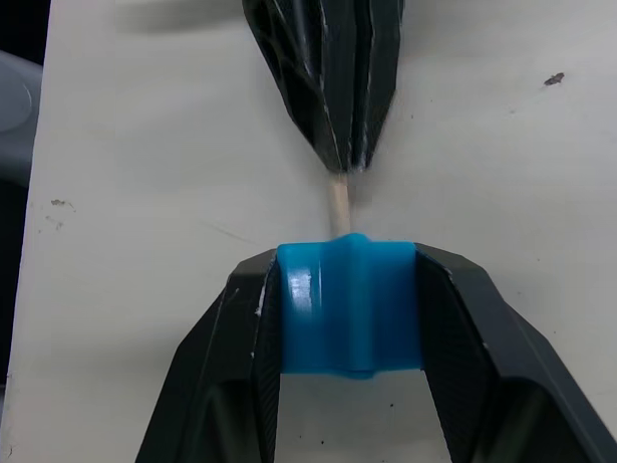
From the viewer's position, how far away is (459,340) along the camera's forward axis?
65mm

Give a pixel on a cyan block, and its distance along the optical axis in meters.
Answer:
(350, 307), 0.080 meters

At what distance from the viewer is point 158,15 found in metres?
0.129

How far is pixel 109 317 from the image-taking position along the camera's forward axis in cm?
10.4

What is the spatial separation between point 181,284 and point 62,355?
0.035 m

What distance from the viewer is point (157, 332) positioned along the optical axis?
102 millimetres

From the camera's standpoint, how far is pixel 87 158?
0.116 metres

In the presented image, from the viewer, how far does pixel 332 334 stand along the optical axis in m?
0.081

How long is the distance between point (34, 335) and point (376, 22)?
4.58 inches

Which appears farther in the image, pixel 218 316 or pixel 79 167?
pixel 79 167

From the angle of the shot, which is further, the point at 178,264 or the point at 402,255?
the point at 178,264

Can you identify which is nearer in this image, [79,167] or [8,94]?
[79,167]

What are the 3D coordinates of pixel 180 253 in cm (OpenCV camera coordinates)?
(-3.5, 0.6, 10.8)

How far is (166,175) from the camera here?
0.114 meters

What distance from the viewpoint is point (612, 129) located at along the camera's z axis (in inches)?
4.58

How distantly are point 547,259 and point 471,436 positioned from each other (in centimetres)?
6.2

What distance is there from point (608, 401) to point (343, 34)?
0.348ft

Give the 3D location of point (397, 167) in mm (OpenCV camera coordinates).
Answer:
(25, -18, 111)
